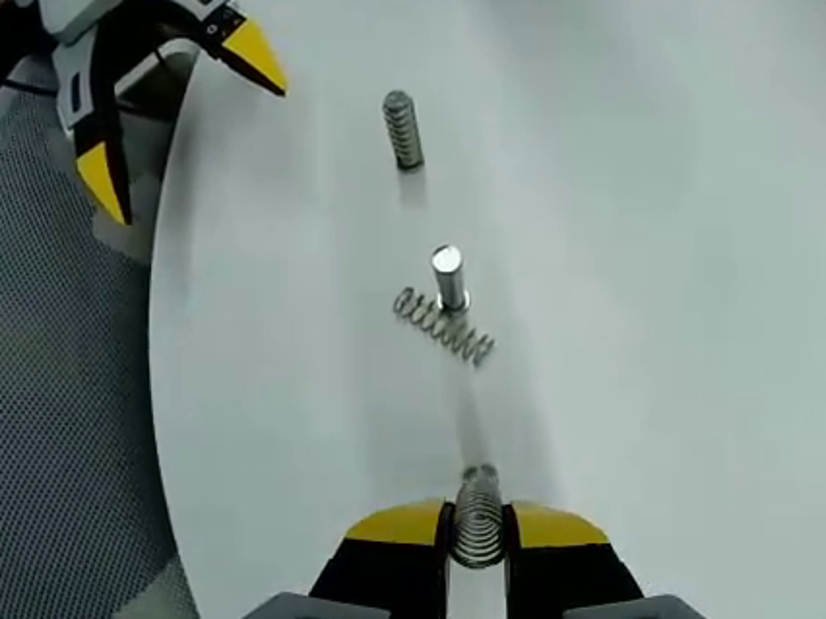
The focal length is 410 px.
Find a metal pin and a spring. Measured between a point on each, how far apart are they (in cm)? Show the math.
Metal pin: at (400, 109), depth ≈ 18.1 cm
Spring: at (446, 328), depth ≈ 20.9 cm
Offset across the image ≈ 11.0 cm
Depth offset = 20.9 - 18.1 = 2.8 cm
Distance = √(offset across the image² + depth offset²) = √(11.0² + 2.8²) = 11.4 cm
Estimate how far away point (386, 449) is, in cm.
19.5
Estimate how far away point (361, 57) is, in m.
0.26
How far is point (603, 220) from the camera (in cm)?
22.5
